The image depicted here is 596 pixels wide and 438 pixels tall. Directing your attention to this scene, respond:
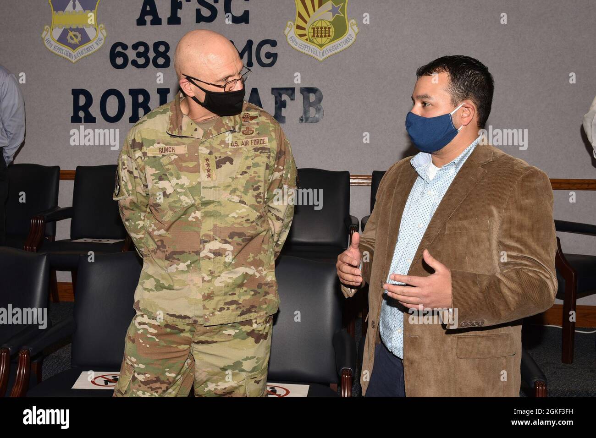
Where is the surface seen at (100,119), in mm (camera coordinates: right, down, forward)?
(-1706, -856, 4578)

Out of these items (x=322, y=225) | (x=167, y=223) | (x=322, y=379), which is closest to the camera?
(x=167, y=223)

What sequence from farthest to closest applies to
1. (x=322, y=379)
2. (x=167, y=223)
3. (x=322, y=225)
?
1. (x=322, y=225)
2. (x=322, y=379)
3. (x=167, y=223)

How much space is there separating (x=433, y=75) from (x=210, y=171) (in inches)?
29.6

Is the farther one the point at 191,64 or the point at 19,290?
the point at 19,290

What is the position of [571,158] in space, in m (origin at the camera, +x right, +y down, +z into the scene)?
(2.14, -0.48, 4.15)

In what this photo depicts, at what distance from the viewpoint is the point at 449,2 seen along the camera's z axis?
13.6 feet

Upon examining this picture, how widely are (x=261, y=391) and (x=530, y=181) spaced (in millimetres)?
1107

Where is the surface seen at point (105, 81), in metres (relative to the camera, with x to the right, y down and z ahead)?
(-1.65, -1.17, 4.54)

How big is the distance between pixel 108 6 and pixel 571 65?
378cm

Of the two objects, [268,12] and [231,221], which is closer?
[231,221]

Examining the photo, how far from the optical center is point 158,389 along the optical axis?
1.74 meters

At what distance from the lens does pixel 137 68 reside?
448 centimetres

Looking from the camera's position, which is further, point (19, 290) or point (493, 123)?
point (493, 123)

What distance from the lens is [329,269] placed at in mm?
2203

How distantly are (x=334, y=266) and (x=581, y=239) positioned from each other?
2855 millimetres

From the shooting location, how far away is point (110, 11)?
4477 millimetres

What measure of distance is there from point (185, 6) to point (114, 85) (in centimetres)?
90

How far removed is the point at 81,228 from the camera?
4.21m

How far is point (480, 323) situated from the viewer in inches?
48.8

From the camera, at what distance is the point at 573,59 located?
4.07 metres

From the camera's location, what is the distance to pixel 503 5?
161 inches

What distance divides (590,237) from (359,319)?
192cm
